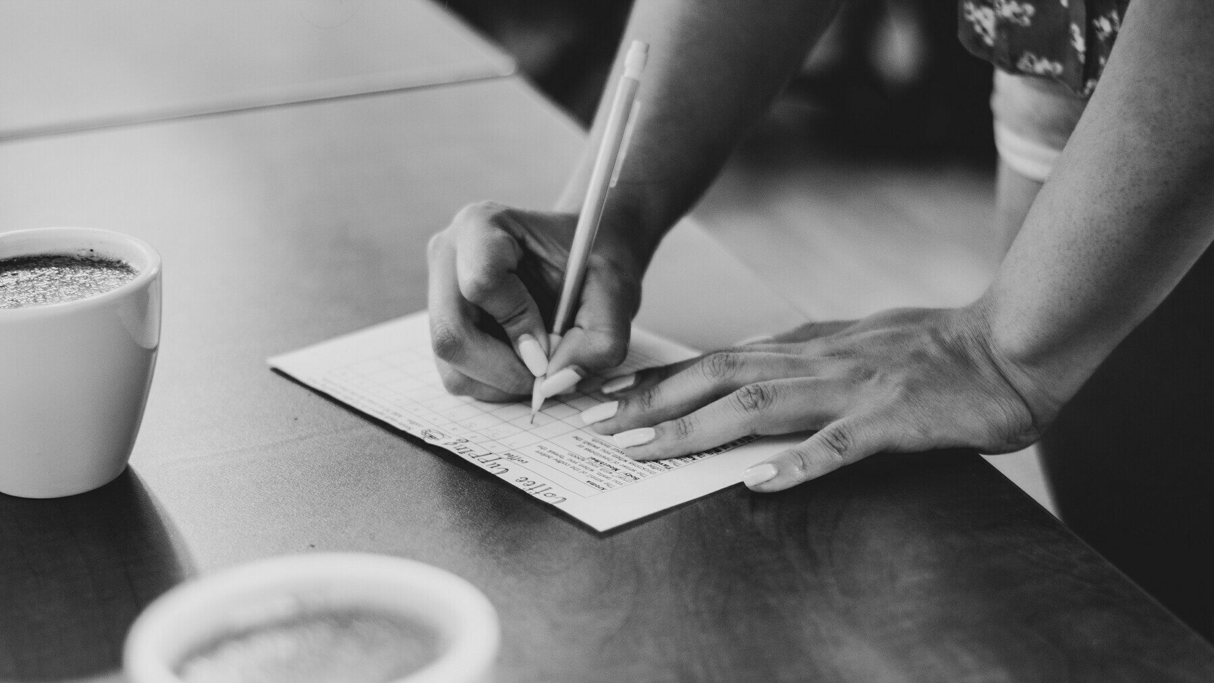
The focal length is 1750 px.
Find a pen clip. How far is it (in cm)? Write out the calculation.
Location: (624, 142)
Opposite edges: (611, 187), (638, 100)
Span in pixels = √((638 − 611)² + (187 − 100)²) = 91 px
Actual span ≈ 3.4 cm
Distance from the camera = focal length × actual span / span in pixels = 1750 × 3.4 / 91 = 65.4 cm
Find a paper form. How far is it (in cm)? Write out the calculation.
Location: (509, 432)
Opposite edges: (272, 359), (735, 483)
Span in pixels = √((735 − 272)² + (483 − 359)²) = 479 px
Actual span ≈ 17.5 cm
Distance from the camera = focal length × actual span / span in pixels = 1750 × 17.5 / 479 = 63.9 cm
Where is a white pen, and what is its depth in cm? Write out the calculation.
Location: (596, 200)
Opposite edges: (534, 419), (640, 44)
Span in pixels = √((640 − 534)² + (419 − 44)²) = 390 px
Actual span ≈ 14.6 cm
Distance from the camera = focal length × actual span / span in pixels = 1750 × 14.6 / 390 = 65.5 cm
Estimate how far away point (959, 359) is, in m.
0.65
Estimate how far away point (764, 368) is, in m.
0.65
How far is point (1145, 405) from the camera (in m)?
0.86
